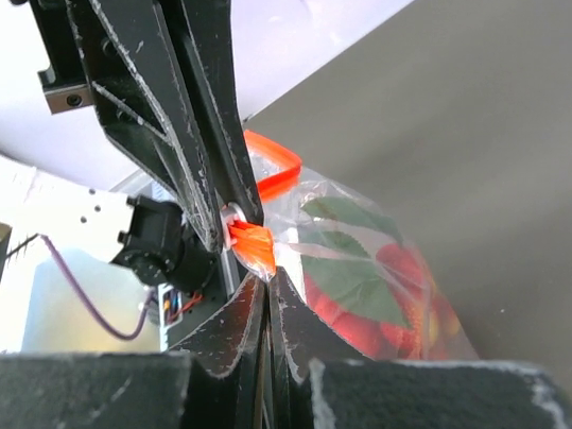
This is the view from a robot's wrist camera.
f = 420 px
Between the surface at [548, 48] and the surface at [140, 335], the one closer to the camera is the surface at [548, 48].
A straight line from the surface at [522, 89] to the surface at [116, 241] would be 46.0cm long.
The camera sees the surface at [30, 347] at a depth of 72.7cm.
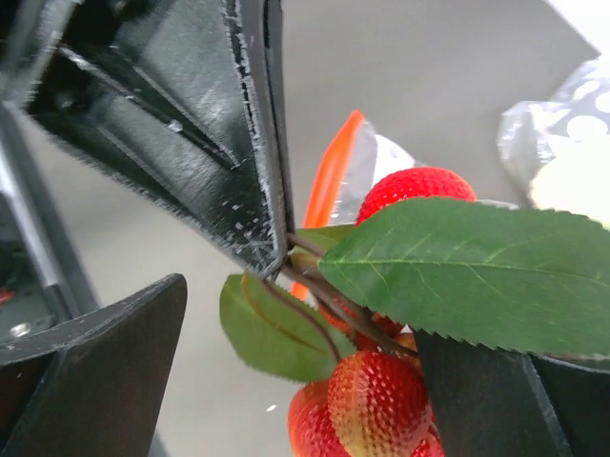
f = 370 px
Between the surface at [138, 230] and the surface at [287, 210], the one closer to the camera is the surface at [287, 210].
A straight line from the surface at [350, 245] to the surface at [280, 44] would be 6.4cm long.
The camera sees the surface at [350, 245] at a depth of 10.1cm.
